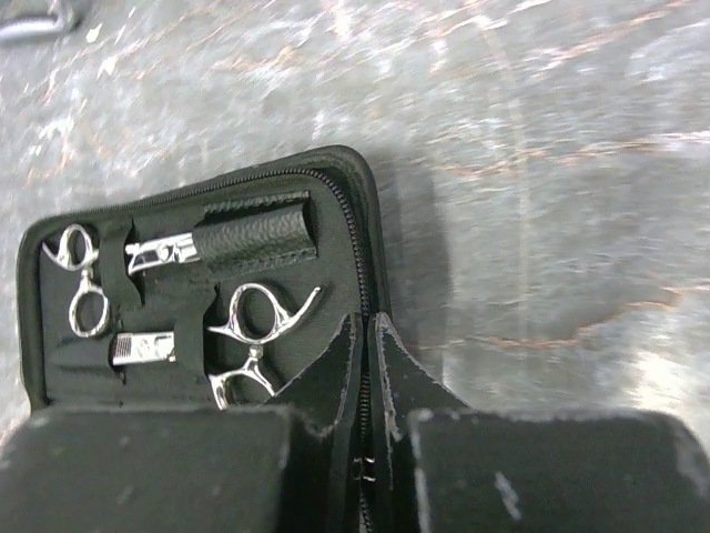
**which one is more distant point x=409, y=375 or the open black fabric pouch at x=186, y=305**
the open black fabric pouch at x=186, y=305

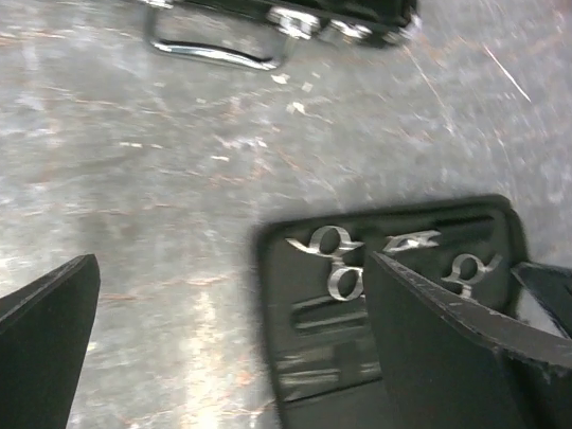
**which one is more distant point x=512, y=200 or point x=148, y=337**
point x=512, y=200

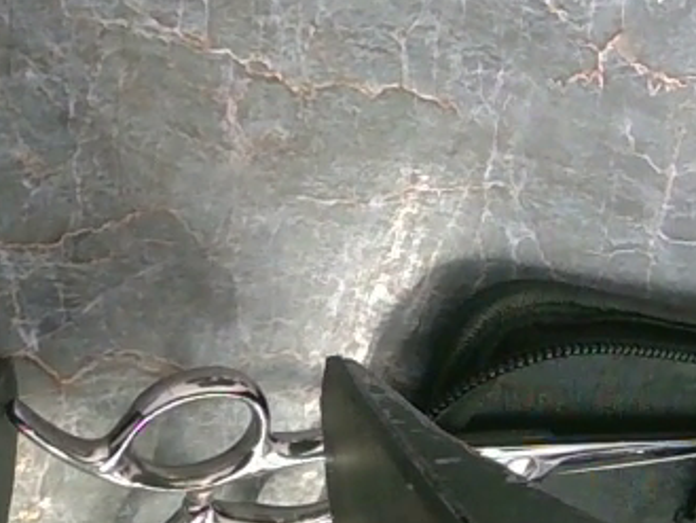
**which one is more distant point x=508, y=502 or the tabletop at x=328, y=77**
the tabletop at x=328, y=77

